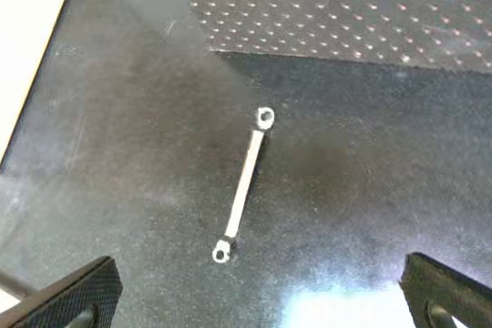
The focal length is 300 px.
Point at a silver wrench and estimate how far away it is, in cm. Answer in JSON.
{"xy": [243, 186], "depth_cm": 36.9}
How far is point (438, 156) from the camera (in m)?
0.31
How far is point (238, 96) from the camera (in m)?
0.41
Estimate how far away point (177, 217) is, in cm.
38.8
